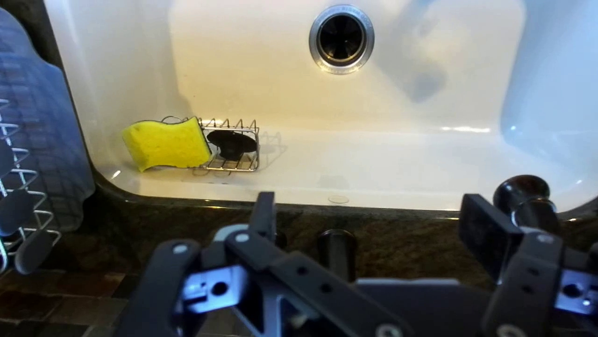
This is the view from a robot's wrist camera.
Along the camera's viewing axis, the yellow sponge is 20.4 in out.
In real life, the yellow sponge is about 4.7 in long.
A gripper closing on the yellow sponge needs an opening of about 2.6 in.
